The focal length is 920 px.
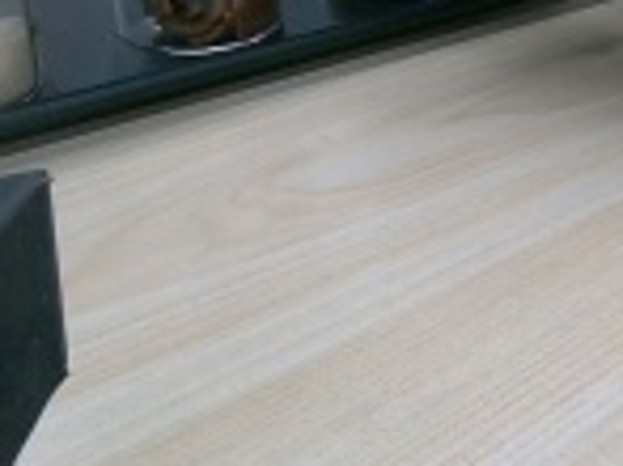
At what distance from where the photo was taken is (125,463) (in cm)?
18.2

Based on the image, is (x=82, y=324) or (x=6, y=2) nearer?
(x=82, y=324)

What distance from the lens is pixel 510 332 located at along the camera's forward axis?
0.210 meters

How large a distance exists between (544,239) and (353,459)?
9.2cm

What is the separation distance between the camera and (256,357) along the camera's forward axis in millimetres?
206

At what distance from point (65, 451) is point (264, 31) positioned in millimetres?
204

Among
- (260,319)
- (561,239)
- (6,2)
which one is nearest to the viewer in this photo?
(260,319)

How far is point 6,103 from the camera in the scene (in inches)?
11.59

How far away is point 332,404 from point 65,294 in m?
0.077

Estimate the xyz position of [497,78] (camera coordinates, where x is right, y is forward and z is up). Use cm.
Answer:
(6.9, 33.1, 5.7)

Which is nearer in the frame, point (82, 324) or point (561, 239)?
point (82, 324)

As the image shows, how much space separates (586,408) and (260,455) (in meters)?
0.066

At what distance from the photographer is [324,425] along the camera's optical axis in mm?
188

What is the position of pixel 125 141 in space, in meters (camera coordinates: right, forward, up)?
(-0.060, 0.299, 0.030)

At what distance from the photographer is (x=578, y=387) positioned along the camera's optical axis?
7.61 inches

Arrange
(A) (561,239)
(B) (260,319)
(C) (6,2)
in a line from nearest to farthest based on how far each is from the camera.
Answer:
1. (B) (260,319)
2. (A) (561,239)
3. (C) (6,2)

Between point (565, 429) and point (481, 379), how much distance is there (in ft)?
0.070

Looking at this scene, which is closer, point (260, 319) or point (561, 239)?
point (260, 319)

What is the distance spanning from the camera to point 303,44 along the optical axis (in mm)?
332

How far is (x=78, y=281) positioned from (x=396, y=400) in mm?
88

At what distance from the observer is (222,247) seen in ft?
0.800

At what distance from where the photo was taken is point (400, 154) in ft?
0.934

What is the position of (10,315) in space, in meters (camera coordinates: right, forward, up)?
(-0.028, 0.090, -0.008)
